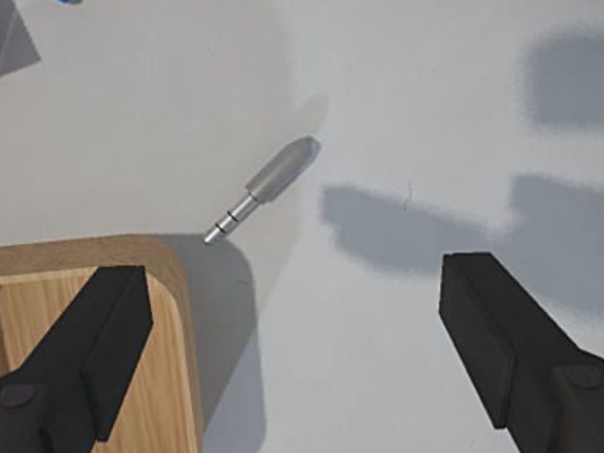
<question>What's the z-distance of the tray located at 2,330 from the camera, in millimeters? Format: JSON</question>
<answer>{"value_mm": 232}</answer>
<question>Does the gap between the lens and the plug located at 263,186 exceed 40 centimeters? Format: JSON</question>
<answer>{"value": false}</answer>
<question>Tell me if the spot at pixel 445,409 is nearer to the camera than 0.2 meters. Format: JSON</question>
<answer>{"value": false}</answer>
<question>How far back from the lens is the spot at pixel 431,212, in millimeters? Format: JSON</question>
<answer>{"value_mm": 256}</answer>
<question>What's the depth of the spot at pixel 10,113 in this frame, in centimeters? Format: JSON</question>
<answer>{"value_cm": 21.5}</answer>
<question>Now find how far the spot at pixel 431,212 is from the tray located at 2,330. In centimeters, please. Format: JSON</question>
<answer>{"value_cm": 20.3}</answer>
